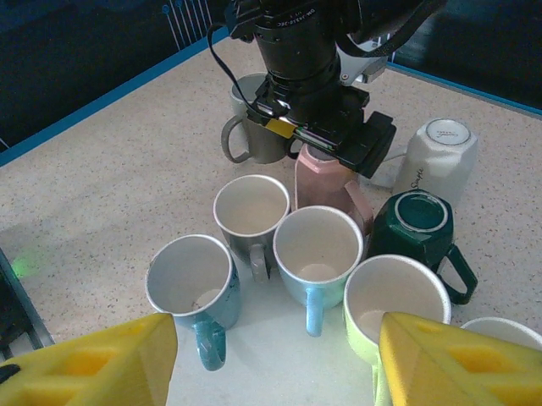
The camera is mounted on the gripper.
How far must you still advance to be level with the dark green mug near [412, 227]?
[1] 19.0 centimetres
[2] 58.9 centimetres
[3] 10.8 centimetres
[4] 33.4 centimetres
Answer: [1]
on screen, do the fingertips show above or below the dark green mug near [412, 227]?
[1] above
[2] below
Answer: [2]
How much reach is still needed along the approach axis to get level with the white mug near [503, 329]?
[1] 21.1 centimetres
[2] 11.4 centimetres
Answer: [2]
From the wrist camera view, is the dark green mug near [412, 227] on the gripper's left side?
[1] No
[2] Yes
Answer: [1]
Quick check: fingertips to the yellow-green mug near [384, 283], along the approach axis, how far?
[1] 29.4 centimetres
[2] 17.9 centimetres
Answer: [2]
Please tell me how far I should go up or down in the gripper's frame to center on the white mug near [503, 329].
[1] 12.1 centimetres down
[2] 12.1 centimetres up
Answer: [1]
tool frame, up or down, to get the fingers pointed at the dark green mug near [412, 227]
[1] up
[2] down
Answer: [2]
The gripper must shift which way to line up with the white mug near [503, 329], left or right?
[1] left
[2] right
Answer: [2]
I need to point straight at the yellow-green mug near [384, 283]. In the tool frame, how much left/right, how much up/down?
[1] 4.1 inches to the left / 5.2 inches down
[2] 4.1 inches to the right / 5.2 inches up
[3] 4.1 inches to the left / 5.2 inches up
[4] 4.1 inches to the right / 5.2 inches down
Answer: [4]
